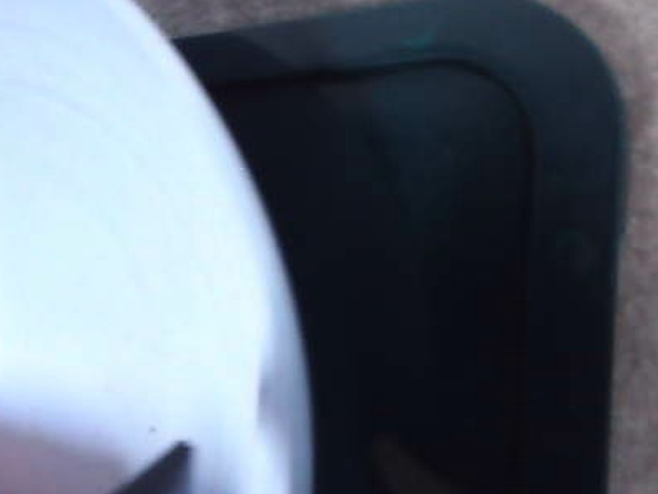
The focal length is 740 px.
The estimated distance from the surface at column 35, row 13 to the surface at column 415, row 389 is one hundred eight millimetres.
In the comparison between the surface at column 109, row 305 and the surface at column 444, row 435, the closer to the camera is the surface at column 444, row 435.
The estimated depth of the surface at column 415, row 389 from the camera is one hundred thirty-two millimetres.
